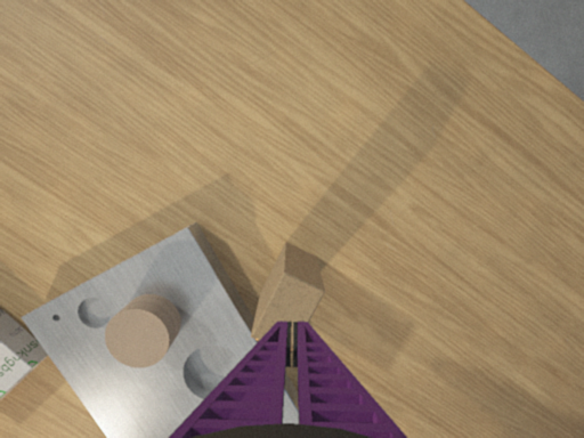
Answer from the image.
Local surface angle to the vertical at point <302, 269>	0 degrees
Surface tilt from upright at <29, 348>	0 degrees
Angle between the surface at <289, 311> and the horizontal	0 degrees
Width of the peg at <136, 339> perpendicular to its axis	0.04m
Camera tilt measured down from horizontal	80 degrees
